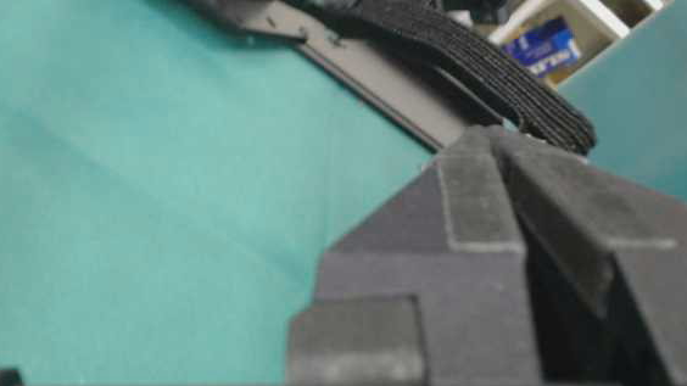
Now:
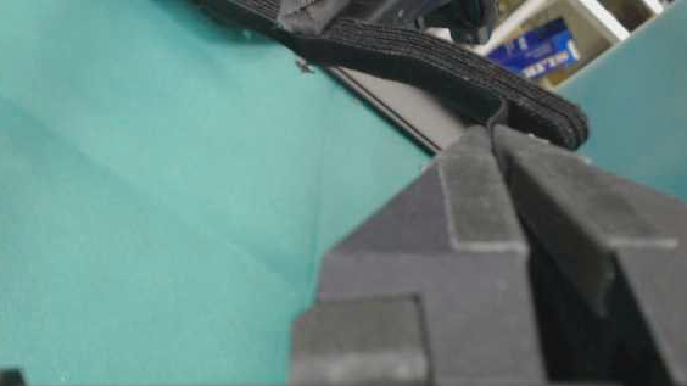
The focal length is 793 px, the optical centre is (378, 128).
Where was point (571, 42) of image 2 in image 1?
[572, 40]
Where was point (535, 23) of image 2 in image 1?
[535, 23]
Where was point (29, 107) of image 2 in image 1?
[37, 115]
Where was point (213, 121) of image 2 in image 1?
[218, 125]
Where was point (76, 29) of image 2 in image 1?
[80, 38]
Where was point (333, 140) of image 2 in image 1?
[337, 142]
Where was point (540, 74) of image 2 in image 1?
[541, 73]
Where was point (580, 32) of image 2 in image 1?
[580, 30]
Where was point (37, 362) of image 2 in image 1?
[54, 363]
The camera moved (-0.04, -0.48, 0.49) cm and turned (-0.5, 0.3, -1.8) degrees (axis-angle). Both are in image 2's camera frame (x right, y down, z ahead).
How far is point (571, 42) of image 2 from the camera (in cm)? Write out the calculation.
In image 1: (572, 40)
Lens distortion: small
Without the rotation = (572, 40) rotated by (0.5, -0.3, 1.8) degrees = (571, 39)
Parallax in y = 39 - 42 = -3 px, too small to triangulate
Depth by eye ≈ 282.9 cm
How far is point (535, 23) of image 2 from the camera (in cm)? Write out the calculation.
In image 1: (535, 23)
Lens distortion: small
Without the rotation = (535, 23) rotated by (0.5, -0.3, 1.8) degrees = (534, 21)
Parallax in y = 21 - 23 = -2 px, too small to triangulate
Depth by eye ≈ 297.1 cm
